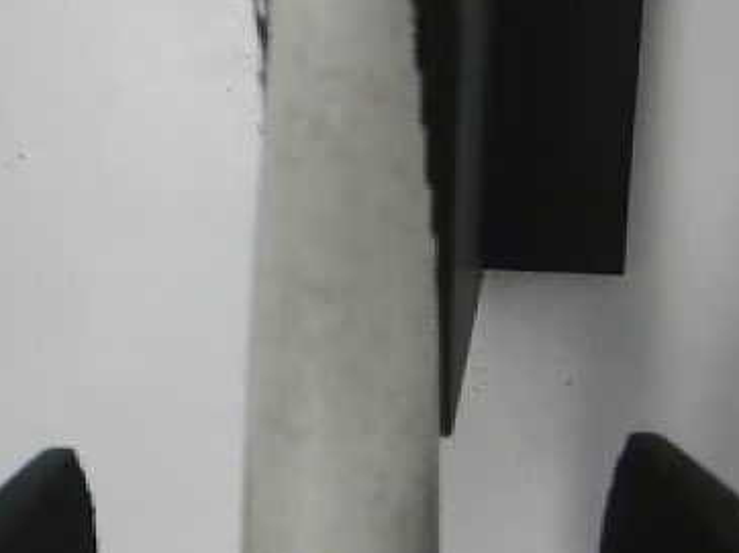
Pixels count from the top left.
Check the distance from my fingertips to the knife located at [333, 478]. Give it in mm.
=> Approximately 36 mm
